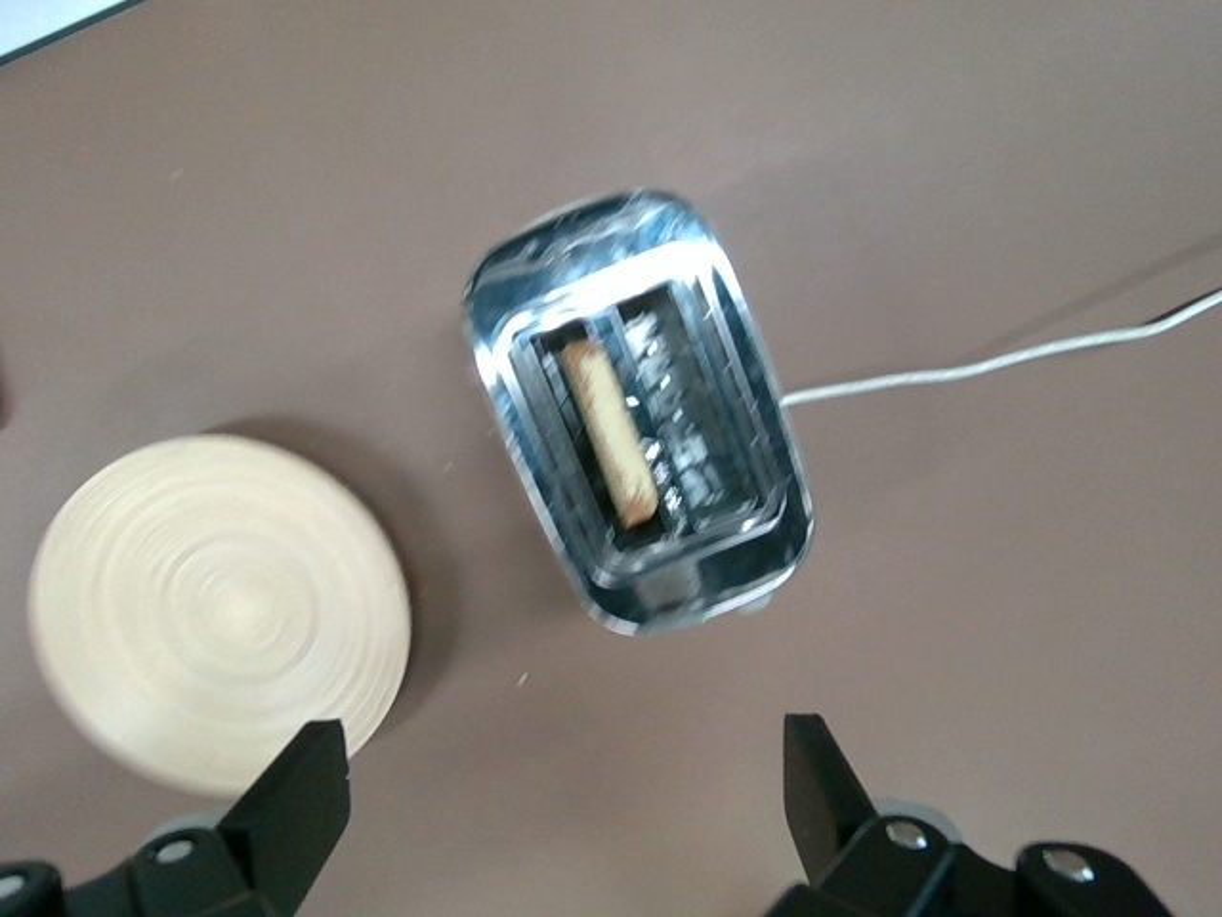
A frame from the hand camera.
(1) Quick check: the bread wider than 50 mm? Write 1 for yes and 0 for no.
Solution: 0
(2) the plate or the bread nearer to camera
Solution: bread
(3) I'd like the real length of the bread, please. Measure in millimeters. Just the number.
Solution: 110
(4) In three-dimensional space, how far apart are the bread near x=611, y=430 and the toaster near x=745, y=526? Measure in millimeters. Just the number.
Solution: 97
